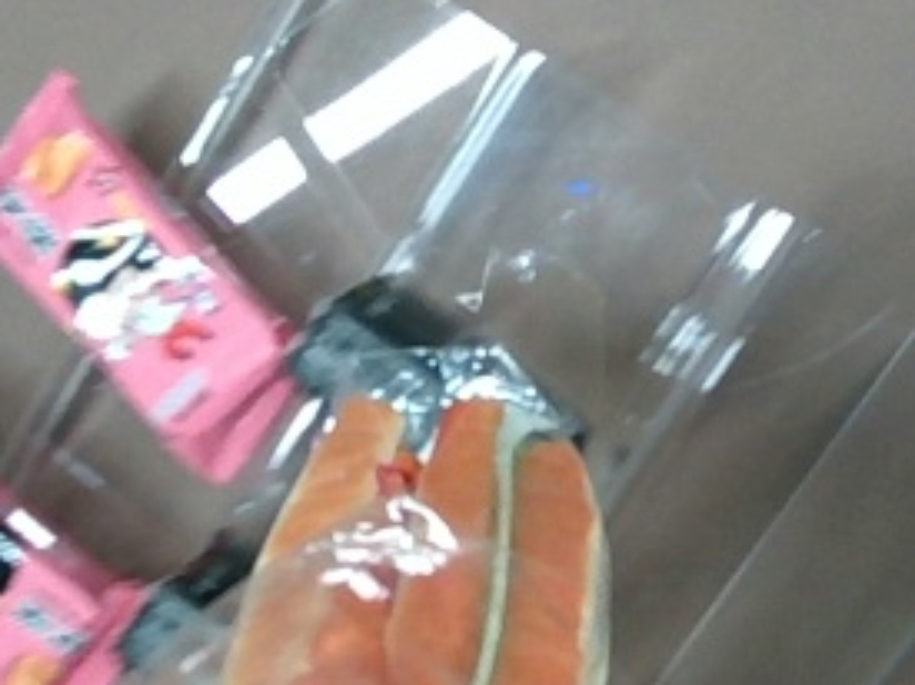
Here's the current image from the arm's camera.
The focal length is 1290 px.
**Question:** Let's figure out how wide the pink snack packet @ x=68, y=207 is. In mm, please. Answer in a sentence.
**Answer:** The physical width of the pink snack packet @ x=68, y=207 comes out to 49 mm.

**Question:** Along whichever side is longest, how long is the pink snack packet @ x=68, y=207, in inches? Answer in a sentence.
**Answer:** The maximum extent of the pink snack packet @ x=68, y=207 is roughly 4.7 in.

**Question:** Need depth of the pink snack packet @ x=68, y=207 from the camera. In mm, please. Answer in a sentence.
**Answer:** Looking through the camera, the pink snack packet @ x=68, y=207 is about 383 mm away.

